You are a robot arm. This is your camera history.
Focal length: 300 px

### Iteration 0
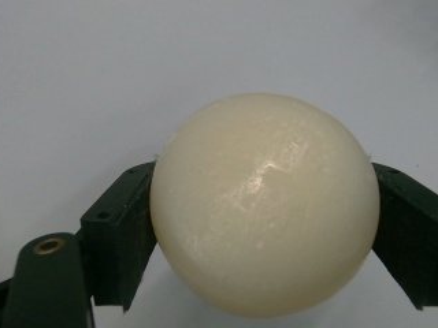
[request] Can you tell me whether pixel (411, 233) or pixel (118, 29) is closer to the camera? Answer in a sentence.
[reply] In this photo, of pixel (411, 233) and pixel (118, 29), the one closer to the camera is pixel (411, 233).

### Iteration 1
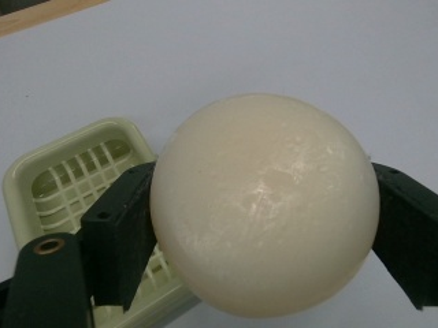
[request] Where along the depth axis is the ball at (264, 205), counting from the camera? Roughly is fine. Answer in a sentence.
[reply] Seen from the camera, the ball at (264, 205) lies at a depth of 3 in.
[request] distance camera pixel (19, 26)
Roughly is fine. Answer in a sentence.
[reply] Pixel (19, 26) lies at roughly 12 in from the camera.

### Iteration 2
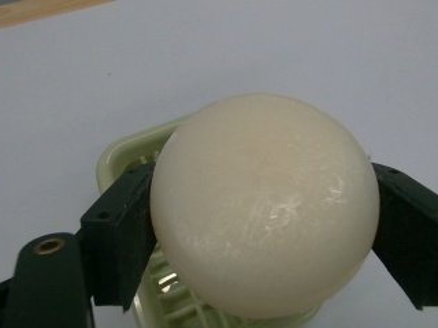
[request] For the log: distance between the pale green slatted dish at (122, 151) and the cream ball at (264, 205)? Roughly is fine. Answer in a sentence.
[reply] Going straight from the pale green slatted dish at (122, 151) to the cream ball at (264, 205) covers 5 in.
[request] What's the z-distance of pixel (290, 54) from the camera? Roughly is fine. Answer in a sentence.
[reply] The camera sees pixel (290, 54) at a depth of 10 in.
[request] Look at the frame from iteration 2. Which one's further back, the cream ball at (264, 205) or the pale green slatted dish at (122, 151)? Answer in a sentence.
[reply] Of the pair the cream ball at (264, 205) and the pale green slatted dish at (122, 151), the one farther out is the pale green slatted dish.

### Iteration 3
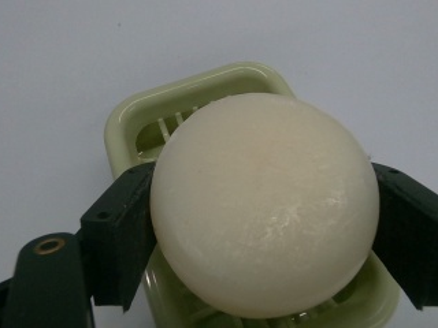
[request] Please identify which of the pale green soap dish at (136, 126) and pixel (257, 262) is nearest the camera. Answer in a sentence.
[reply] Looking at the pale green soap dish at (136, 126) and pixel (257, 262), the camera sits closer to pixel (257, 262).
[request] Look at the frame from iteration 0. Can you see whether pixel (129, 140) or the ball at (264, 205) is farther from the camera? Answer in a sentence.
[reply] Comparing the ball at (264, 205) and pixel (129, 140), the more distant object is pixel (129, 140).
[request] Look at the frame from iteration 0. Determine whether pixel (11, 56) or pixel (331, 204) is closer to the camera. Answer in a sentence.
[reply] Of the two, pixel (11, 56) and pixel (331, 204), the one nearest the camera is pixel (331, 204).
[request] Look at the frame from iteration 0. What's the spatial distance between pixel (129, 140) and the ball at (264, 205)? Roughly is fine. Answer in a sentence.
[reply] As the crow flies, pixel (129, 140) to the ball at (264, 205) is 6 in.
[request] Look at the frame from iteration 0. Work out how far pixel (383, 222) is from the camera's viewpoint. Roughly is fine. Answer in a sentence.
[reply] In camera coordinates, pixel (383, 222) has a depth of 3 in.
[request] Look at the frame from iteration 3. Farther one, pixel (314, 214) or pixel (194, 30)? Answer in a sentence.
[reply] Between pixel (194, 30) and pixel (314, 214), the one that lies farther from the camera is pixel (194, 30).
